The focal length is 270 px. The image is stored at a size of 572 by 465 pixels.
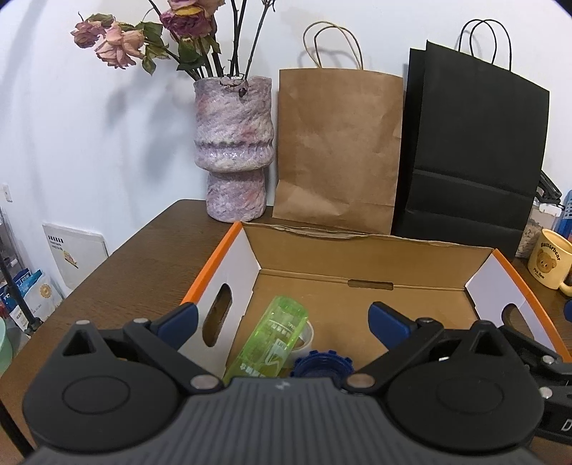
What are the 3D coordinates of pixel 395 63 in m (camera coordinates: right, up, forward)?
(0.194, 0.305, 0.361)

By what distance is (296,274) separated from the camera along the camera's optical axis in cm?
32.1

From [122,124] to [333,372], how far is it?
65.0cm

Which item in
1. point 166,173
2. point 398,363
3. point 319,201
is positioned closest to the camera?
point 398,363

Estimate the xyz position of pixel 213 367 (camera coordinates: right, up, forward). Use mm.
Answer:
(-56, -102, 189)

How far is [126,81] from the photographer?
0.45 metres

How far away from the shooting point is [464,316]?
0.26 meters

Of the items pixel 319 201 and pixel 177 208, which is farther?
pixel 177 208

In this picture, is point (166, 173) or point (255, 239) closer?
point (255, 239)

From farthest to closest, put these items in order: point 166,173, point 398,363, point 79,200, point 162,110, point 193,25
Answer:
point 79,200 > point 166,173 > point 162,110 > point 193,25 > point 398,363

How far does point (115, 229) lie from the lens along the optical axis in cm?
66.7

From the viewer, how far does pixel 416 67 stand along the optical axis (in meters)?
0.31

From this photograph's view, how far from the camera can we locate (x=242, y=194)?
42.6cm

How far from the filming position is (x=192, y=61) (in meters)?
0.32

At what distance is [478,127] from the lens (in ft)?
0.96

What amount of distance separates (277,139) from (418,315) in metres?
0.35

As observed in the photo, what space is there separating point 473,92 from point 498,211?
19.6 cm

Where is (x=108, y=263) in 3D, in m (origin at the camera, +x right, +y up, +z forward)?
(-0.257, -0.036, 0.329)

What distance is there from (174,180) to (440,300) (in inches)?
21.96

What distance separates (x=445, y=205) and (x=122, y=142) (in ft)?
2.26

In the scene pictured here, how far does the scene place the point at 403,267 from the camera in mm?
296

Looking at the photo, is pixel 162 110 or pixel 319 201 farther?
pixel 162 110

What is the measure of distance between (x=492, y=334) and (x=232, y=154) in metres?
0.37
